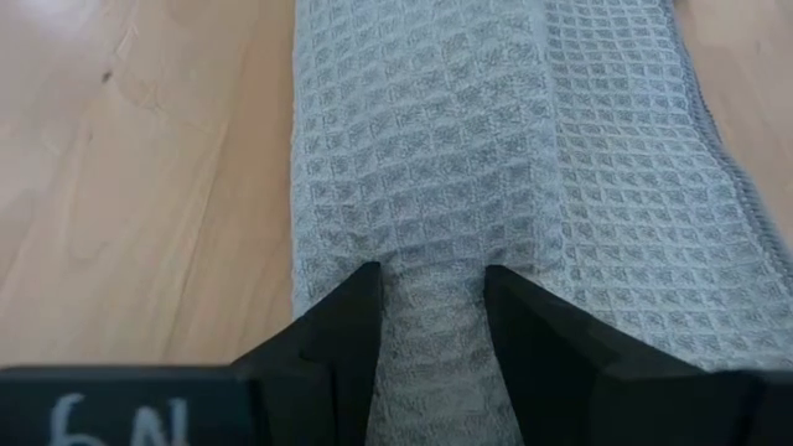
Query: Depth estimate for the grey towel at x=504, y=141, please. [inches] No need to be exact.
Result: Roughly 4 inches
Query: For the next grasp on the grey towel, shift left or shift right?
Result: Right
